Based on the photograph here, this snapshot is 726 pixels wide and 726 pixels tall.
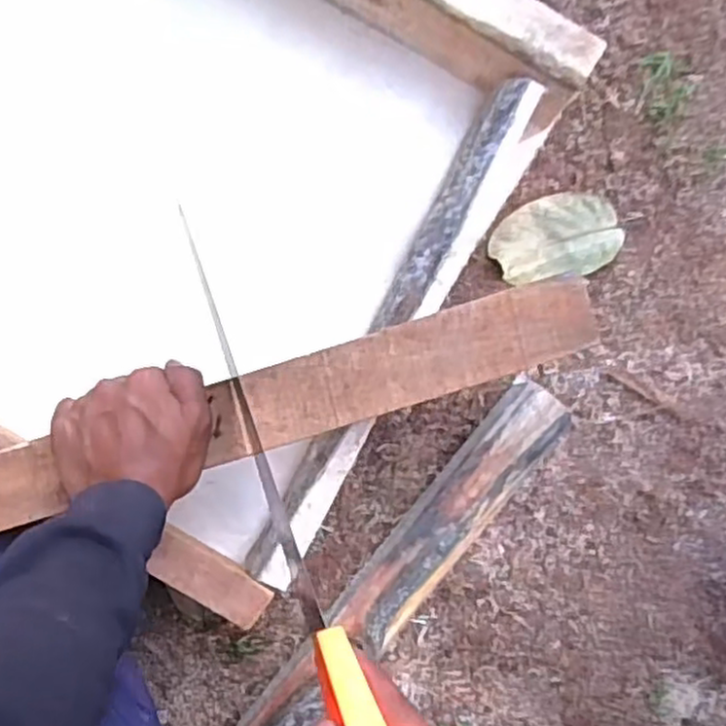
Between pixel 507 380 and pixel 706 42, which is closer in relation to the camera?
pixel 507 380

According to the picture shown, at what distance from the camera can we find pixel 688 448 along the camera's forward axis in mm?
685

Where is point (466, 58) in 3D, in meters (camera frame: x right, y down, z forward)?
(0.069, -0.220, 0.634)

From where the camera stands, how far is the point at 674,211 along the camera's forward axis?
0.72 metres

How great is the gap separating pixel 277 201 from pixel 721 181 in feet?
1.24

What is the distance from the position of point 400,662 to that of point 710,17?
0.61 metres

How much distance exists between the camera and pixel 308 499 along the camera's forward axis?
539mm

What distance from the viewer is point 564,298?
55.2 cm

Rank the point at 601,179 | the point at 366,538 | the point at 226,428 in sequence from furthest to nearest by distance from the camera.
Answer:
the point at 601,179 > the point at 366,538 > the point at 226,428

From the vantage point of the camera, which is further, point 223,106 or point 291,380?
point 223,106

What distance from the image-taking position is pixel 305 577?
62.0 centimetres

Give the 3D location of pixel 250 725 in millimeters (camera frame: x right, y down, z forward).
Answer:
(-94, 308, 564)

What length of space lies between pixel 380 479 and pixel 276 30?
380 millimetres

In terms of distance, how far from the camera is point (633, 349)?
68.8 cm

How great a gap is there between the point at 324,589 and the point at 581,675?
240 millimetres

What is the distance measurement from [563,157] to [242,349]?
12.57 inches

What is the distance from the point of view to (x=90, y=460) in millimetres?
449

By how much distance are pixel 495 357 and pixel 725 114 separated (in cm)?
35.2

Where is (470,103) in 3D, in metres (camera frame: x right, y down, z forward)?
(0.076, -0.194, 0.653)

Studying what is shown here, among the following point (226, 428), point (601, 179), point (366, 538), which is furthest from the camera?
point (601, 179)

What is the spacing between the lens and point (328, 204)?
0.69 m

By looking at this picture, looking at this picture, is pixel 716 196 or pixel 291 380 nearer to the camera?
pixel 291 380

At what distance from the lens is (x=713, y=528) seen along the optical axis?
68.3 cm
